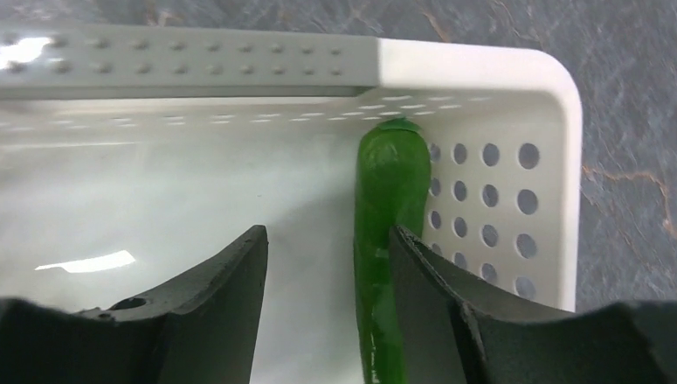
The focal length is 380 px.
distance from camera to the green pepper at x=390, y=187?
147 millimetres

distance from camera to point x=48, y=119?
119 millimetres

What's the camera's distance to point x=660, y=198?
262 millimetres

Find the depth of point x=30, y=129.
123 millimetres

